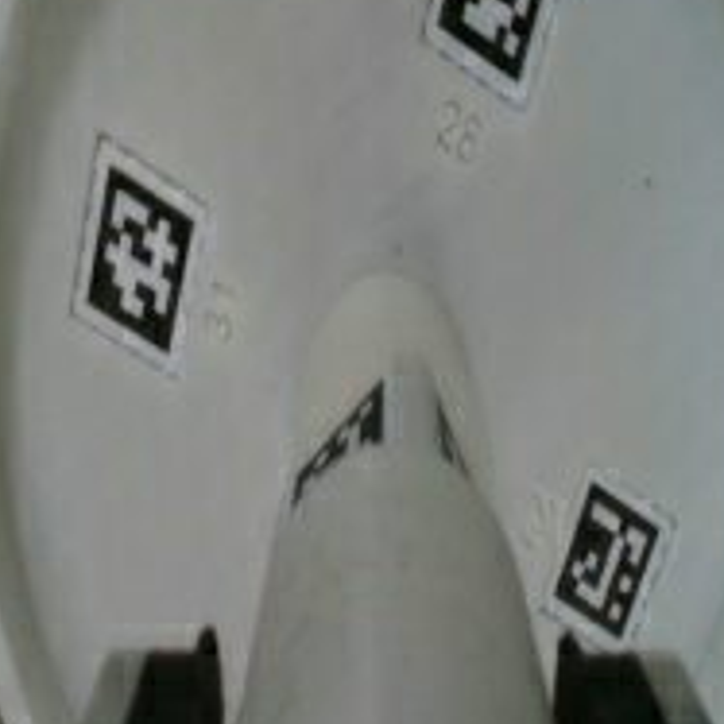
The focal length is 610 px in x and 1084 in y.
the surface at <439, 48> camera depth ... 13.4 cm
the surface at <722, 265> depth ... 14.6 cm
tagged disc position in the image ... <257, 176>
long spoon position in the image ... No long spoon in view
